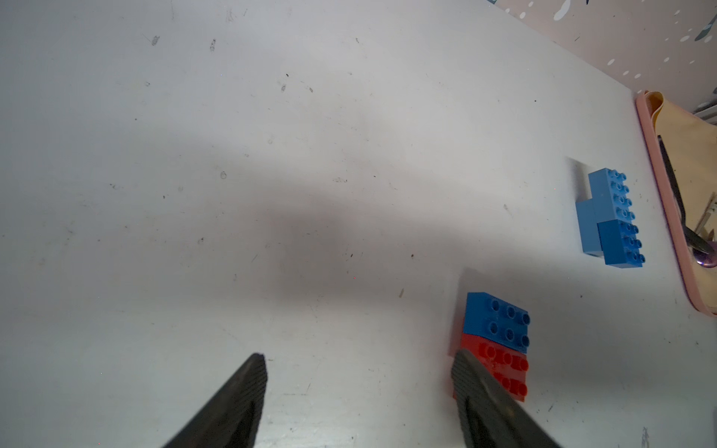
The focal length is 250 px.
how far is the joined blue brick at column 611, row 202 in front of gripper along the direction its pointing
(A) 37.1 centimeters (B) 21.5 centimeters (C) 12.4 centimeters

B

how far left or right do the fingers have to go to be in line with the joined blue brick at column 611, row 202
(A) left: 30.6 centimeters (B) right: 30.6 centimeters

B

